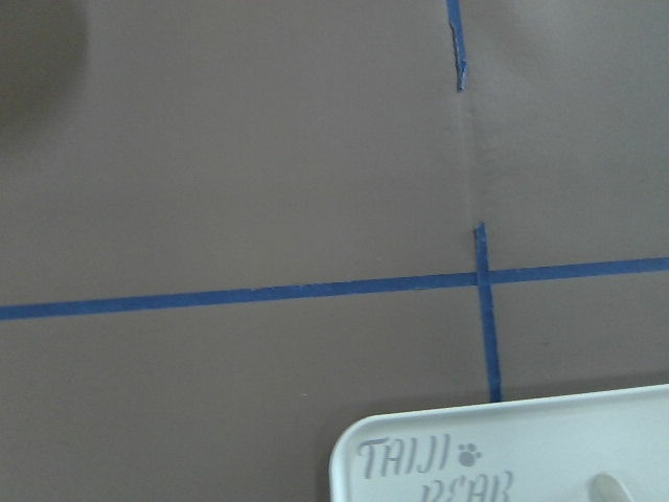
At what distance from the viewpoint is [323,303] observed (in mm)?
345

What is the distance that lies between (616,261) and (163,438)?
348 mm

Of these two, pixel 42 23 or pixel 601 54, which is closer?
pixel 42 23

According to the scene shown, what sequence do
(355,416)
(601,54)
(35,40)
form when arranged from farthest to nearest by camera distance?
(601,54) → (35,40) → (355,416)

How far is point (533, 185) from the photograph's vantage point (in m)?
0.368

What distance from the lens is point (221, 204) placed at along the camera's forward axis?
1.151 feet

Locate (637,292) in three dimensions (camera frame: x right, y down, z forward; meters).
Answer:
(0.225, 0.029, 0.361)

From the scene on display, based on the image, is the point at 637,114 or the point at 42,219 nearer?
the point at 42,219

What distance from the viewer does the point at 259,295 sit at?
34.3 centimetres

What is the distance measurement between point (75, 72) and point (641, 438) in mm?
488

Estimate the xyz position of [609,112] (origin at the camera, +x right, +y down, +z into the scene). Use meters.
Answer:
(0.216, -0.111, 0.380)

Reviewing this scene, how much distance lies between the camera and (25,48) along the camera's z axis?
14.11 inches

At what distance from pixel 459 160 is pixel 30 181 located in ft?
1.021

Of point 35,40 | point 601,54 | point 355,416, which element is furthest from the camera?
point 601,54

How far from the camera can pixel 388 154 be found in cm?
36.4

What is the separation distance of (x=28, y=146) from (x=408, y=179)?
0.276 metres

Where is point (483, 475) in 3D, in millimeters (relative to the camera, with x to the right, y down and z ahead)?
(102, 152, 333)

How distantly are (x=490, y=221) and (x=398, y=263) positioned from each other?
7.7 centimetres

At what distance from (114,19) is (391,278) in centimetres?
28.5

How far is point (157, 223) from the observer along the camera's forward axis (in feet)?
1.135

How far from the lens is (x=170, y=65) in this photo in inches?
14.31

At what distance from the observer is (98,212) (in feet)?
1.130

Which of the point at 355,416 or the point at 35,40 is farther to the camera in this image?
the point at 35,40
